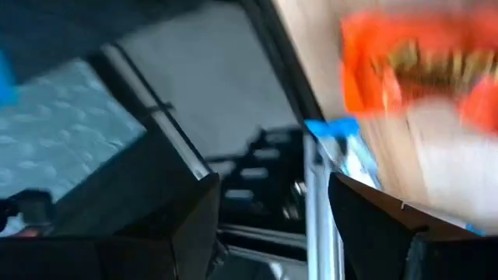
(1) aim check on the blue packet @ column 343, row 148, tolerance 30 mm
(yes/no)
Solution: no
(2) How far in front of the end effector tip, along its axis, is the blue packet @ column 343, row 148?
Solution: 7.3 cm
